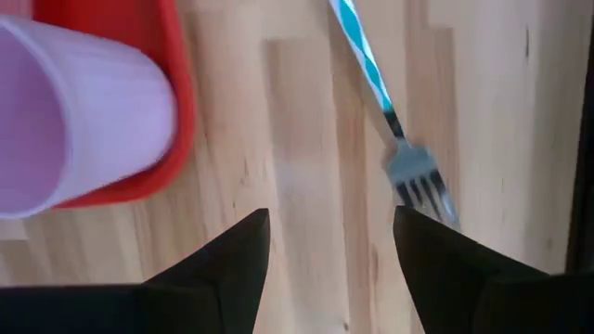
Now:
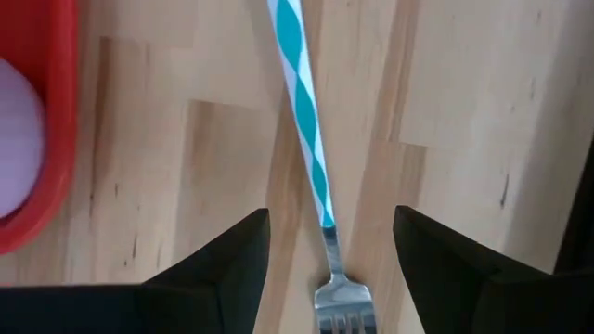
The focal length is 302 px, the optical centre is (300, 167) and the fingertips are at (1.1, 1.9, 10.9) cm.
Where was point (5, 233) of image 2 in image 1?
[153, 180]
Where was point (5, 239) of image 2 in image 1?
[154, 184]
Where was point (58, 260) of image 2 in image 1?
[194, 189]
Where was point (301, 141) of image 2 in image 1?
[350, 44]
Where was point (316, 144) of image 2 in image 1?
[364, 44]
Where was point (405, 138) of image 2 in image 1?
[433, 19]
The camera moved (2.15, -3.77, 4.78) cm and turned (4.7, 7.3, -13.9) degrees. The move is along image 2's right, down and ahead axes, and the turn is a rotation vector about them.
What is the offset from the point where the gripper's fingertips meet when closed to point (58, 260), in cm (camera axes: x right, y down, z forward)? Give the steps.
In image 1: (194, 189)
Lens distortion: small
With the camera's turn undone = (194, 189) rotated by (-4.7, -7.3, 13.9) degrees = (143, 183)
Parallax in x = 143 − 58 = 85 px
Pixels from centre = 143 − 300 = -157 px
Depth = (focal length × move right − pixels from centre × move ahead) ÷ parallax = (302 × 2.15 − (-157) × 4.78) ÷ 85 = (649.3 − (-750.46)) ÷ 85 = 1399.76 ÷ 85 = 16.5 cm
Right of the camera ≈ -13.5 cm
Down from the camera ≈ 5.1 cm
Offset = (right, down, depth) − fingertips = (-13.5, 5.1, 16.5) − (1.1, 1.9, 10.9) = (-14.6, 3.2, 5.6) cm
Is that point where the fingertips would close? no
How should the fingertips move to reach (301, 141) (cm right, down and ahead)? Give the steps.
In image 1: (350, 44)
Lens distortion: small
With the camera's turn undone = (350, 44) rotated by (-4.7, -7.3, 13.9) degrees = (334, 84)
Parallax in y = 84 − 141 = -57 px
Pixels from centre = 84 − 167 = -83 px
Depth = (focal length × move down − pixels from centre × move ahead) ÷ parallax = (302 × (-3.77) − (-83) × 4.78) ÷ (-57) = (-1138.54 − (-396.74)) ÷ (-57) = -741.8 ÷ (-57) = 13.0 cm
Right of the camera = (x − centre x) × depth ÷ focal length = (301 − 300) × 13.0 ÷ 302 = 0.0 cm
Down from the camera = (y − centre y) × depth ÷ focal length = (141 − 167) × 13.0 ÷ 302 = -1.1 cm
Offset = (right, down, depth) − fingertips = (0.0, -1.1, 13.0) − (1.1, 1.9, 10.9) = (-1.1, -3.0, 2.1) cm
Is that point where the fingertips would close? no
